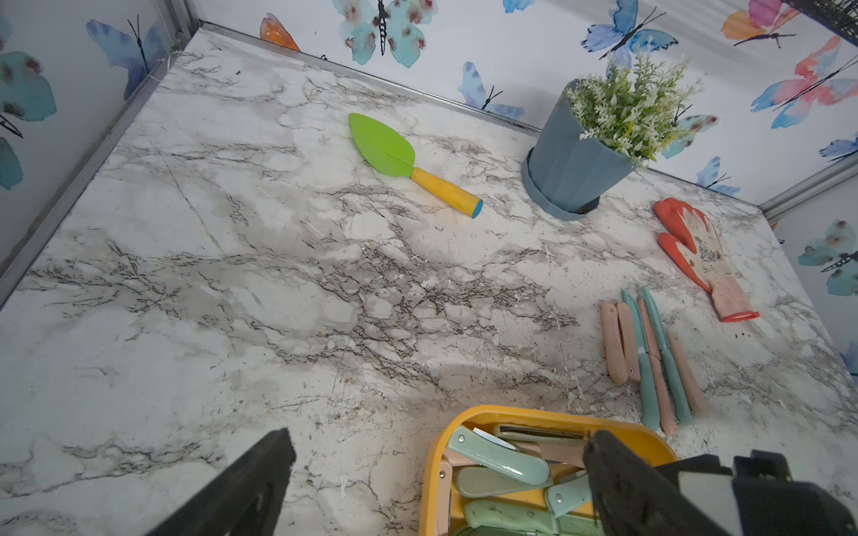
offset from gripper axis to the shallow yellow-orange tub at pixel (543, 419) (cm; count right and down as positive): (9.4, 13.3)
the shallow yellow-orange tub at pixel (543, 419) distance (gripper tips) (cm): 20.0
